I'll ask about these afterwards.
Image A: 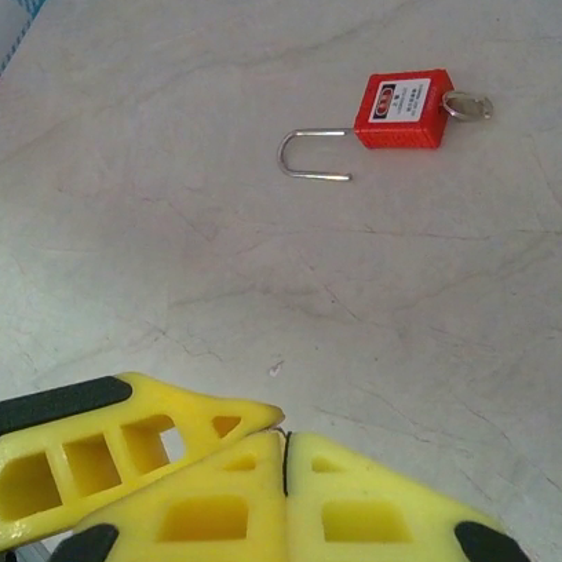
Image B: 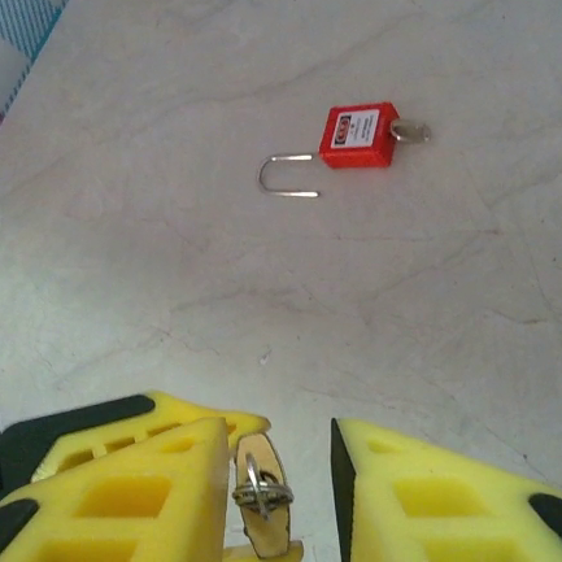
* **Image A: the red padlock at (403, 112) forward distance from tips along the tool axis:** 23.0 cm.
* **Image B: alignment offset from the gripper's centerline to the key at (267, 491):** 0.3 cm to the left and 4.0 cm down.
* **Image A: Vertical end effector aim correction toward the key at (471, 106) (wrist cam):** Up.
